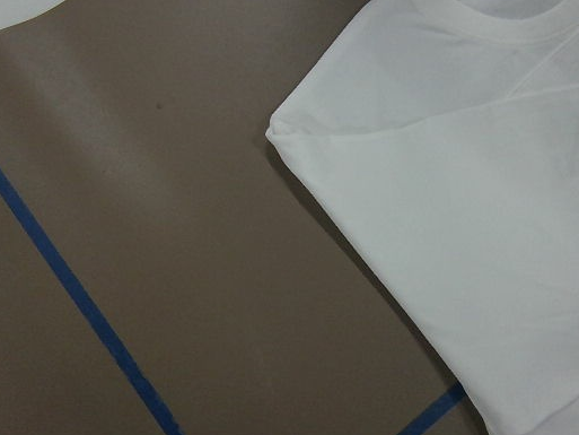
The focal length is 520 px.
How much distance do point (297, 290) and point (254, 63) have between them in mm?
174

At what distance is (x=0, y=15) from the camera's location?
0.502 m

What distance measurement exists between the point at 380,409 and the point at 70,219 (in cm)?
24.8

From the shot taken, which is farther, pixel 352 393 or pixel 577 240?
pixel 577 240

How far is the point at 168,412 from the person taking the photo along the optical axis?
1.115 ft

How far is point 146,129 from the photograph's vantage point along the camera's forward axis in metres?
0.383

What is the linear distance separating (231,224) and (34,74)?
0.188 meters

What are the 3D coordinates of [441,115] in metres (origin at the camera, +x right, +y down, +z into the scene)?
(0.114, -0.076, 0.393)

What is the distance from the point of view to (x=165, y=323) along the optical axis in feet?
1.157

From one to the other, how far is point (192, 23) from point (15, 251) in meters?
0.212

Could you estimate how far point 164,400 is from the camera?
34.1 cm

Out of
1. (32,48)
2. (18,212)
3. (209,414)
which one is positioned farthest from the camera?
(32,48)

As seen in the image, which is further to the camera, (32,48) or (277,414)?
(32,48)

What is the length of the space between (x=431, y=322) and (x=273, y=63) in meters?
0.221

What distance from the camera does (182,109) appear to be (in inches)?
15.27

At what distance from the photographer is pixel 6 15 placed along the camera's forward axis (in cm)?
50.3

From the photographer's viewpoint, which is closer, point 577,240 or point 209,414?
point 209,414

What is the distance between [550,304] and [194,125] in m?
0.279

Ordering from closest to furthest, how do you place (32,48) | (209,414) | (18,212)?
(209,414) → (18,212) → (32,48)

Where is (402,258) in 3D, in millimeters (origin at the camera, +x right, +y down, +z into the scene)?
(79, 28, 367)

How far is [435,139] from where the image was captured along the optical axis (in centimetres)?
38.9

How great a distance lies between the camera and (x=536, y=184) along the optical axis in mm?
383

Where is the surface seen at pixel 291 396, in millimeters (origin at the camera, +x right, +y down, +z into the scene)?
(1, 117, 345)
